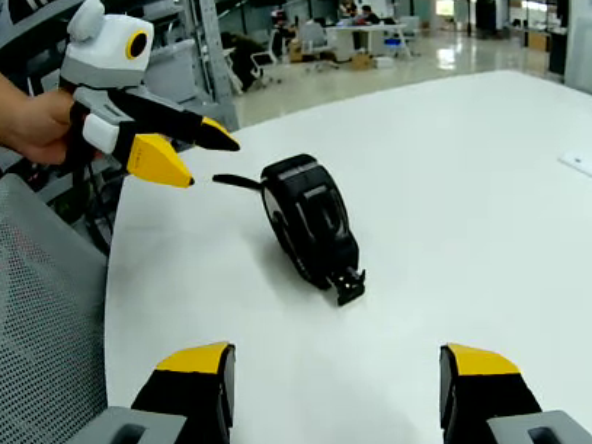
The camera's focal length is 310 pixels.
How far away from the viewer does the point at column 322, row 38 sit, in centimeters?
440.5 centimeters

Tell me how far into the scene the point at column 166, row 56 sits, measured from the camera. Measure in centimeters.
102.5 centimeters

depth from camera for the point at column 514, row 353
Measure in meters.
0.151 meters

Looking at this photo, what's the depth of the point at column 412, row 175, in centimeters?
33.7 centimeters

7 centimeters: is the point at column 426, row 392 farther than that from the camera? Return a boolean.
True

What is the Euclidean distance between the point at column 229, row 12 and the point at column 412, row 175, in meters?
6.048 meters

